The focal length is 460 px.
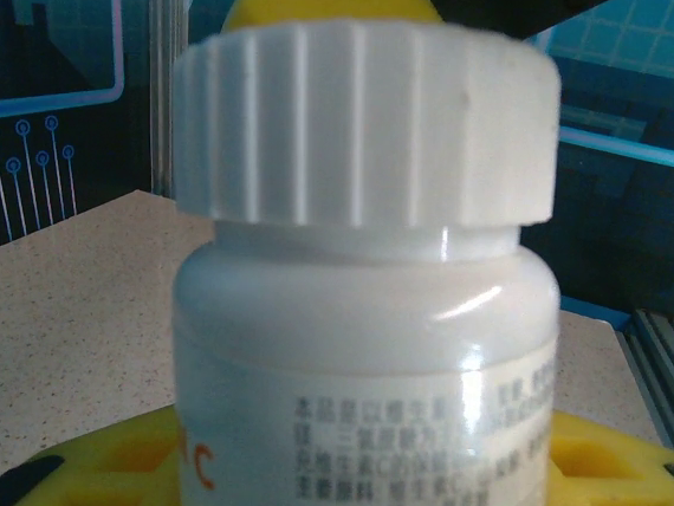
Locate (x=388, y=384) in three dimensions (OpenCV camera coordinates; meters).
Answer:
(0.005, 0.014, 0.048)

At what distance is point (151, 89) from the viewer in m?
0.68

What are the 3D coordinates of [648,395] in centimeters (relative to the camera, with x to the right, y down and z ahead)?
(33.7, 15.4, 48.5)

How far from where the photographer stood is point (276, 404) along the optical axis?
0.165ft

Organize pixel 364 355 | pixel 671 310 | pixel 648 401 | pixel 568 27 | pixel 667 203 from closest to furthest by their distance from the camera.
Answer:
pixel 364 355, pixel 648 401, pixel 568 27, pixel 667 203, pixel 671 310

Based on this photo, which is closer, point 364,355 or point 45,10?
point 364,355

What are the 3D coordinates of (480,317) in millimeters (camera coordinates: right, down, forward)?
(16, 7, 51)

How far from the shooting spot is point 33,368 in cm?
37.6

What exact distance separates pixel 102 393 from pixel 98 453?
1.098ft

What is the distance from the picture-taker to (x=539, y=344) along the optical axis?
2.19 inches

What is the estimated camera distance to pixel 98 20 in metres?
0.56

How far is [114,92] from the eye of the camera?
62.0 cm

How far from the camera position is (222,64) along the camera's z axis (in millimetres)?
52

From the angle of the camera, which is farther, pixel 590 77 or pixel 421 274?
pixel 590 77

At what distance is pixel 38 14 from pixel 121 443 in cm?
57.7

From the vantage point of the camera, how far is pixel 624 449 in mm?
70

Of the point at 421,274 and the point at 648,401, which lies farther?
the point at 648,401

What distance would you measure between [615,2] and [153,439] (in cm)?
62.6

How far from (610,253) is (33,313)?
0.67 m

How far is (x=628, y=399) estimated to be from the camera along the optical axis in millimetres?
449

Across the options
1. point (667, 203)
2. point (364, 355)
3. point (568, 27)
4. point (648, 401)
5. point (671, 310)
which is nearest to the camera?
point (364, 355)

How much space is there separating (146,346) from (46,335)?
0.09 m

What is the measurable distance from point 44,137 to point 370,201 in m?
0.61
